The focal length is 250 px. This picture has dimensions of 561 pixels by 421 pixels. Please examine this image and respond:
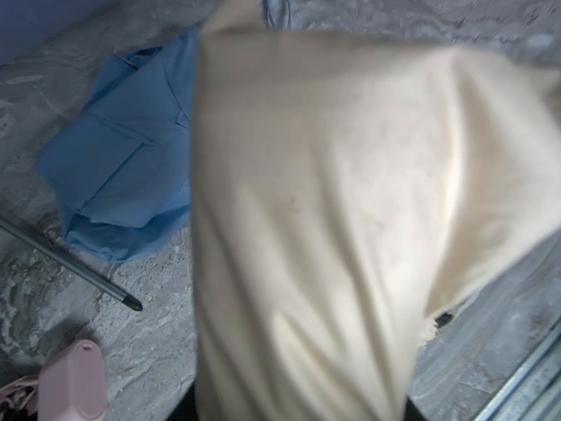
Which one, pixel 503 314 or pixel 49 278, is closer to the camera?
pixel 49 278

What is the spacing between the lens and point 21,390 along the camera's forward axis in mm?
175

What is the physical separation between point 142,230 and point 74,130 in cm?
7.0

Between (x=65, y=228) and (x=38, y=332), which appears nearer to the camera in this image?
(x=65, y=228)

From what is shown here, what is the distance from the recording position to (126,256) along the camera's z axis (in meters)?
0.179

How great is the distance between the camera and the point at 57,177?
0.522 feet

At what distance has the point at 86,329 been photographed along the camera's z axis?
20.8cm

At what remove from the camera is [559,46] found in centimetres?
23.9

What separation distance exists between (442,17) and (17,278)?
412 mm

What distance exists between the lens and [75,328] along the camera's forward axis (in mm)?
207

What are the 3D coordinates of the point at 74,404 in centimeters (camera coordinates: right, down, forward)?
(-12.4, 11.0, 16.7)

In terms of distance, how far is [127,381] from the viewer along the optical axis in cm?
21.5

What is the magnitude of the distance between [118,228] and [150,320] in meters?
0.080

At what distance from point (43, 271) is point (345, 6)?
0.315 m

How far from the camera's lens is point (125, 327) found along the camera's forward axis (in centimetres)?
21.2

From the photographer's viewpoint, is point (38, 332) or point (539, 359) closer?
point (38, 332)

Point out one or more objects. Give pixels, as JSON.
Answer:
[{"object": "cream sleeve", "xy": [331, 202]}]

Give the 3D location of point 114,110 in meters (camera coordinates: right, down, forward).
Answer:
(-0.102, -0.058, 0.160)
